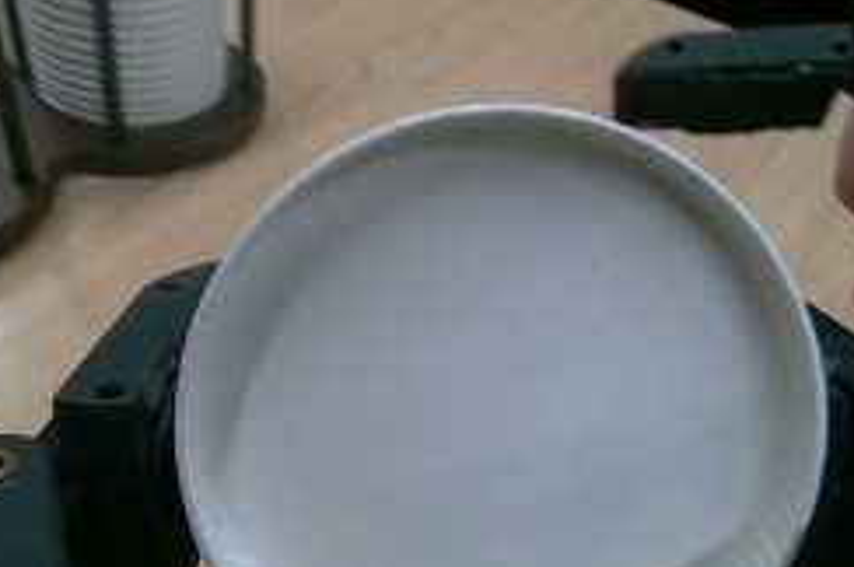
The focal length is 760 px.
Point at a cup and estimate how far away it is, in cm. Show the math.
Pixel: (505, 414)
Edges: (180, 416), (827, 416)
Size in the image = 827 − 180 = 647 px
True size ≈ 6.5 cm
Distance from the camera = focal length × true size / size in the image = 760 × 6.5 / 647 = 7.6 cm
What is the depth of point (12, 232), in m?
0.252
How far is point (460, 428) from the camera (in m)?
0.081
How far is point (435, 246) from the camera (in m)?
0.083
